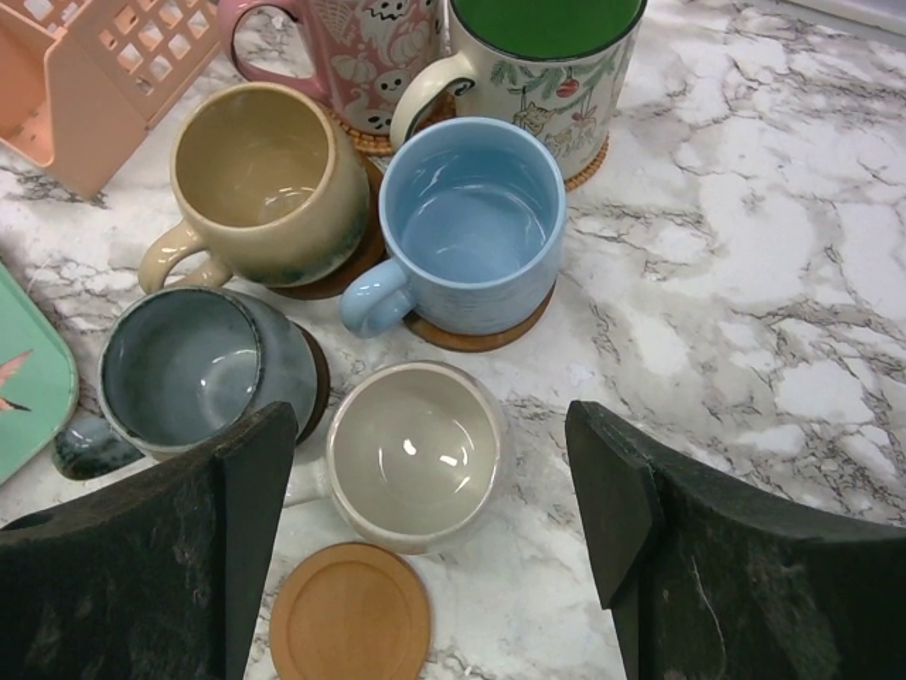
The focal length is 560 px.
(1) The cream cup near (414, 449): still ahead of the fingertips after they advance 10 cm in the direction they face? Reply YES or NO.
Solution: NO
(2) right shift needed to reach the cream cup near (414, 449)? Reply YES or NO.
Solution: NO
